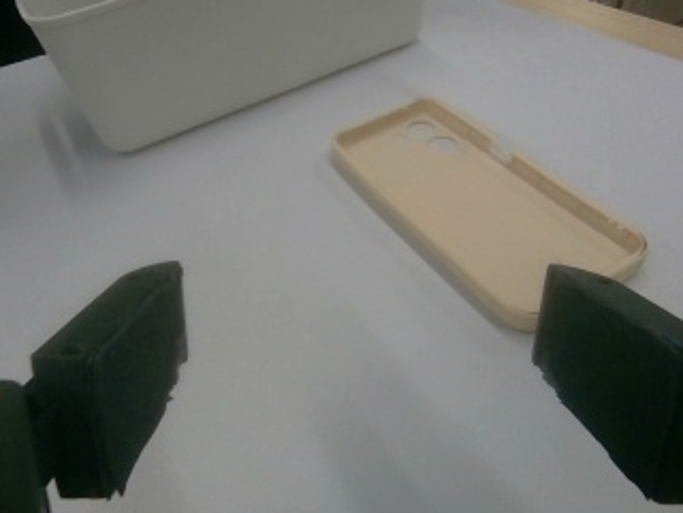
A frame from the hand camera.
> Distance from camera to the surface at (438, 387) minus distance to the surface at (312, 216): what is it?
Roughly -2.7 in
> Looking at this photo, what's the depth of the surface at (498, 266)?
Roughly 8.9 in
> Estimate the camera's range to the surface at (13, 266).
Roughly 9.8 in
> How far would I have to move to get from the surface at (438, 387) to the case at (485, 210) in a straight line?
Roughly 4.2 in
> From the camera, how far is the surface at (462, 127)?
Roughly 11.6 in
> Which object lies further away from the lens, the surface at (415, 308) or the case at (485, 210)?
The case at (485, 210)
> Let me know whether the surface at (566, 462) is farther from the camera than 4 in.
Yes
